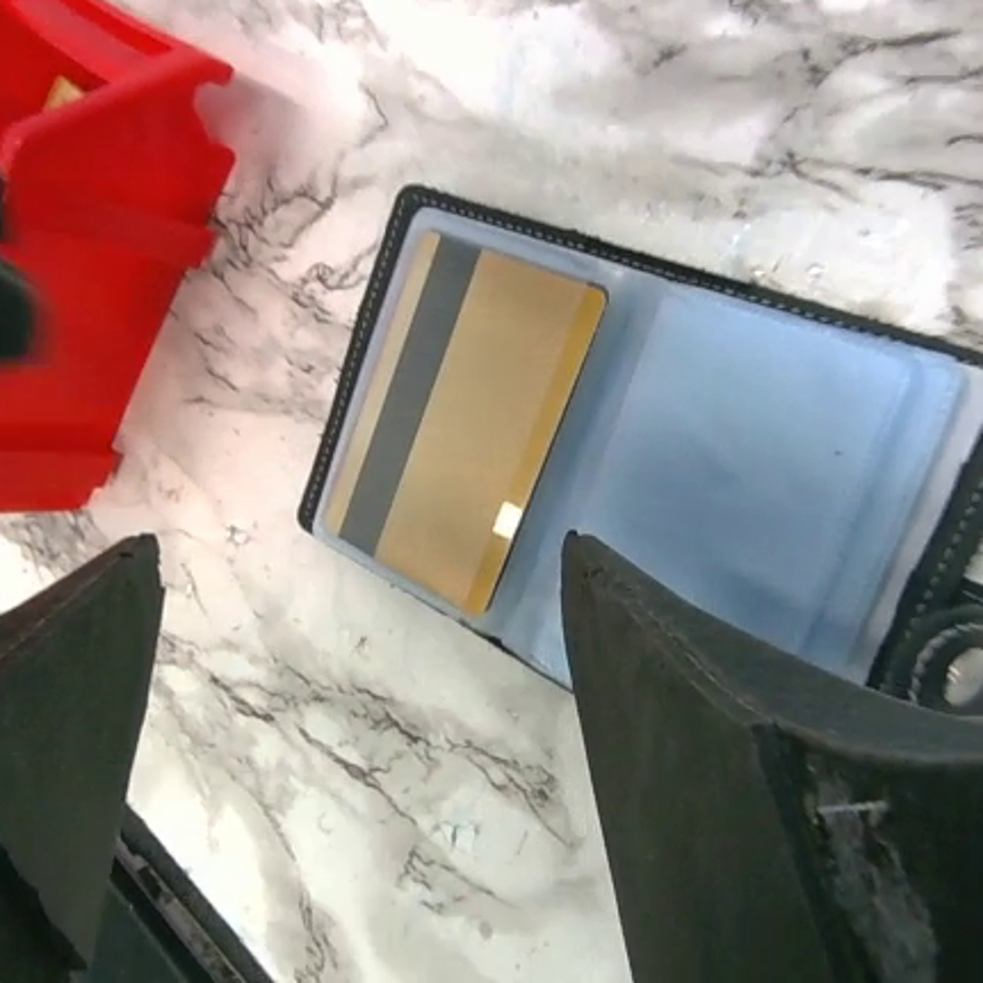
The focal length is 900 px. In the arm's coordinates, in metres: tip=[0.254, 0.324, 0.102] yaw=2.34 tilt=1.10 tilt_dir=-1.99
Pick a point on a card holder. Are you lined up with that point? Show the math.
Card holder: at (799, 459)
Going straight down, the gripper lands at: (586, 549)
Error right in the image ≈ 0.053 m
Error up in the image ≈ 0.018 m
Image right, in the arm's axes = (cos(yaw), sin(yaw)) = (cos(2.34), sin(2.34)) = (-0.696, 0.718)
Image up, in the arm's axes = (-sin(yaw), cos(yaw)) = (-0.718, -0.696)
Move = error right × image right + error up × image up = 0.053 × (-0.696, 0.718) + 0.018 × (-0.718, -0.696) = (-0.050, 0.026) m
New position = tip + move = (0.254, 0.324) + (-0.050, 0.026) = (0.204, 0.350) m
Distance to move = √((-0.050)² + 0.026²) = 0.056 m
Lined up (within 0.02 m)? 0.056 ≥ 0.02, so no
